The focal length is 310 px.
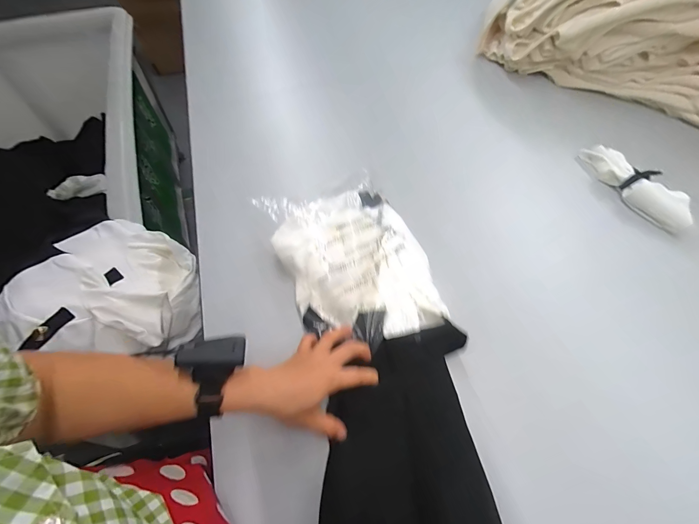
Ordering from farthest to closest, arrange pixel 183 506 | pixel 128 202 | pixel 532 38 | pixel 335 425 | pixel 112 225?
pixel 128 202, pixel 532 38, pixel 112 225, pixel 335 425, pixel 183 506

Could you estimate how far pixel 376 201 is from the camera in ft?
1.914

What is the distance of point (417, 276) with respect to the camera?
50.6 centimetres

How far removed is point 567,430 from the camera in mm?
727

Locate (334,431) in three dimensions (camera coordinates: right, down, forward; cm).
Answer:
(-2.1, 22.4, 41.0)

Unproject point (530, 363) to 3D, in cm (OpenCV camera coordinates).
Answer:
(47.3, 26.7, 81.2)

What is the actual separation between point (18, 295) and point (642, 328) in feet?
4.188

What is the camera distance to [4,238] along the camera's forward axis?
4.813ft

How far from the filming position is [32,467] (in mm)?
174

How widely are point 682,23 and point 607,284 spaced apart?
57.0cm

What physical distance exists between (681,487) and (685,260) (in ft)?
1.469

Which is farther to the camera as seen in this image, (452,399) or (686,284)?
(686,284)

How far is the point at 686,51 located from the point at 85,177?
6.642 feet

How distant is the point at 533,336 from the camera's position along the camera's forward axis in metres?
0.822

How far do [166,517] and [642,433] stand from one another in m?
0.884

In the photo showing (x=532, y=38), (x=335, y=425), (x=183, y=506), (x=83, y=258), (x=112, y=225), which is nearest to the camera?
(x=183, y=506)

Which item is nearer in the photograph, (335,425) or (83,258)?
(335,425)

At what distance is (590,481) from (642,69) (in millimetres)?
955

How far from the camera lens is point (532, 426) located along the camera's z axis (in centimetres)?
75.4

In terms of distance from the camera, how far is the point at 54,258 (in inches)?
23.15

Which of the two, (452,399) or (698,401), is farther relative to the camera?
(698,401)

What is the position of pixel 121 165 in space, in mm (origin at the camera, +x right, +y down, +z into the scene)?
(-1085, -458, 1471)

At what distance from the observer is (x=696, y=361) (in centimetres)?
64.8
